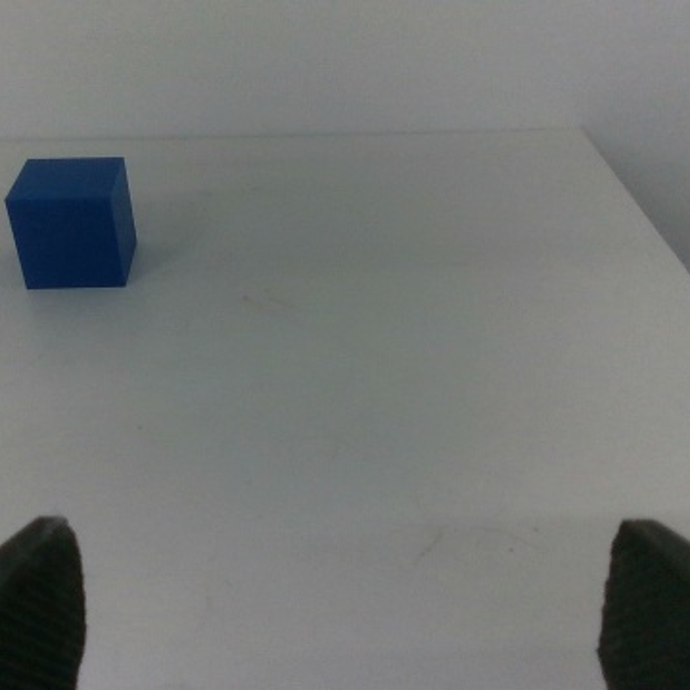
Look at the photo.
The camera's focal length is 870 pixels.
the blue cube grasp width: 6.3 cm.
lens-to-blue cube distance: 43.3 cm.
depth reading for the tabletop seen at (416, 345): 41.4 cm.
